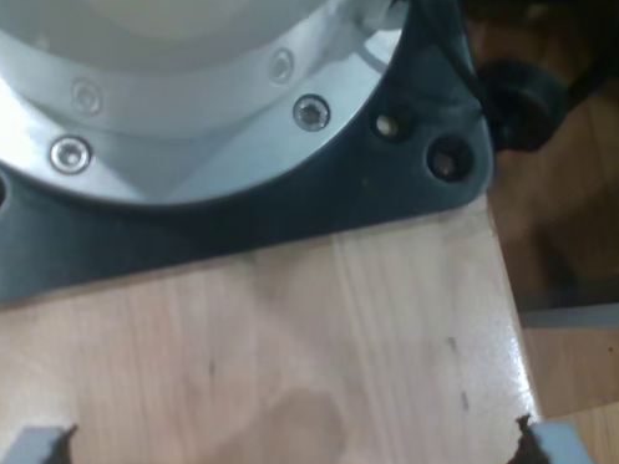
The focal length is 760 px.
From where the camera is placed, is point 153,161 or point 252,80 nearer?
point 252,80

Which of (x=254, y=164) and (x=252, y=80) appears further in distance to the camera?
(x=254, y=164)

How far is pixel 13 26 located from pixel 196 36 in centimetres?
2.3

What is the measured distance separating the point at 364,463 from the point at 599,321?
0.923ft

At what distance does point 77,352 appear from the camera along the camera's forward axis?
0.572 feet

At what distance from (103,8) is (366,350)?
0.392 ft

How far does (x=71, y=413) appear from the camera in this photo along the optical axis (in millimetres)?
173

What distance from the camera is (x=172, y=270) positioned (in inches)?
7.08

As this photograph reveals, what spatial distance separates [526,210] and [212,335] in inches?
34.36

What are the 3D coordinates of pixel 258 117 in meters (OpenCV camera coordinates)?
(-0.009, -0.020, 0.134)

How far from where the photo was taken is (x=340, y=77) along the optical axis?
0.146 meters

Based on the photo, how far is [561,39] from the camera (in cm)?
106.9

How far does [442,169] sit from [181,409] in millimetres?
86

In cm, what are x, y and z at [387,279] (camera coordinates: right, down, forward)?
(1.9, 1.2, 18.7)

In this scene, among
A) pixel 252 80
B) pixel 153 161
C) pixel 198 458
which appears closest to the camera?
pixel 252 80

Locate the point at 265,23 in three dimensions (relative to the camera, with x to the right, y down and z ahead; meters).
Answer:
(-0.005, -0.026, 0.094)

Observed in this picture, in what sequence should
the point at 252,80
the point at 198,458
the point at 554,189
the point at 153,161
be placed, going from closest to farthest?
the point at 252,80 → the point at 153,161 → the point at 198,458 → the point at 554,189

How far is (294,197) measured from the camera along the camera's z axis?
167 millimetres

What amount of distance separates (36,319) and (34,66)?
82 mm

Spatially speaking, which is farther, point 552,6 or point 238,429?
point 552,6

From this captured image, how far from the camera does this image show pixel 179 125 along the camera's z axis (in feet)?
0.418

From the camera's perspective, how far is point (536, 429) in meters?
0.118

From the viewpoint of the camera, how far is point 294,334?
0.183 meters
